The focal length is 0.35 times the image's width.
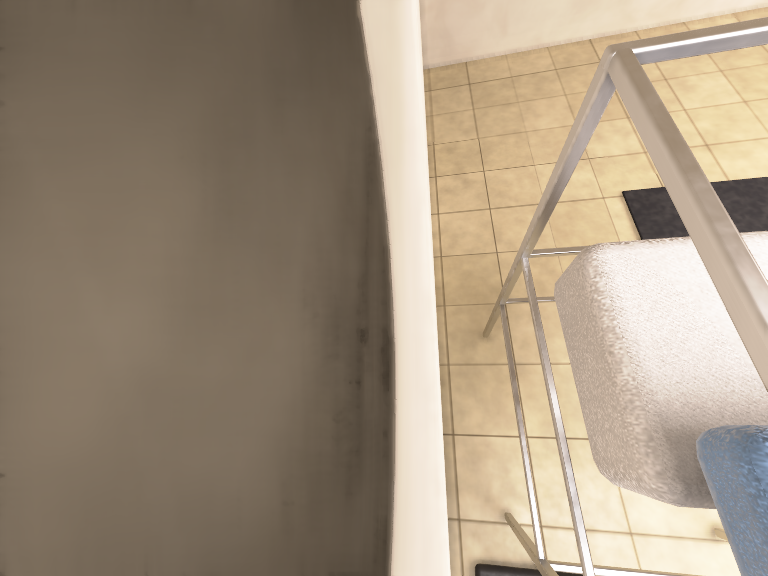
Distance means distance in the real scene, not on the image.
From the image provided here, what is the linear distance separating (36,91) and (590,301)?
0.95 metres

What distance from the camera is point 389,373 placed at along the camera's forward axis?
72.0 cm

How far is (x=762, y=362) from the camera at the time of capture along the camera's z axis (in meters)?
0.28

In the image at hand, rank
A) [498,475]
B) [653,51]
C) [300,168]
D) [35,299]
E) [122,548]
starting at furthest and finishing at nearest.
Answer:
[498,475], [653,51], [300,168], [122,548], [35,299]

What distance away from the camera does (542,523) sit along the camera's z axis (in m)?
1.54

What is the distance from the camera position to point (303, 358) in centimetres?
26.9

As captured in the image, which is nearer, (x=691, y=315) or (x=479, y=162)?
(x=691, y=315)

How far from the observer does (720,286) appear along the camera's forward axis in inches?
12.41

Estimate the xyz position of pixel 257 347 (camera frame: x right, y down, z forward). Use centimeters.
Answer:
(-8.7, 4.1, 20.2)

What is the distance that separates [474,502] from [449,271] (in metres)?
1.46

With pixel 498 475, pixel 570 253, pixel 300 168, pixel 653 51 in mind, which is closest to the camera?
pixel 300 168

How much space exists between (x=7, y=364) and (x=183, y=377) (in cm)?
6.3

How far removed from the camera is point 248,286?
19.6 centimetres

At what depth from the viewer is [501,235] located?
90.24 inches

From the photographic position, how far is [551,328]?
193.6cm

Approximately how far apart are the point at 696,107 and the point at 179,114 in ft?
12.67

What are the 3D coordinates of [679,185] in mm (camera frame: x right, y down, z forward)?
(364, -126, 360)

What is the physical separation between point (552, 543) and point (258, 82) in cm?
216.7

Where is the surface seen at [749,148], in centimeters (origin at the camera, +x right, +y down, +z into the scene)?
(277.5, -105.9, 222.0)

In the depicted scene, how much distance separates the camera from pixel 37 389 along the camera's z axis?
0.09 metres

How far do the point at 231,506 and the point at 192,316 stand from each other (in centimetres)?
11.4

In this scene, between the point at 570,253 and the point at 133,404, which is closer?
the point at 133,404

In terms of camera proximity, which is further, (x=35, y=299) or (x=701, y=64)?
(x=701, y=64)
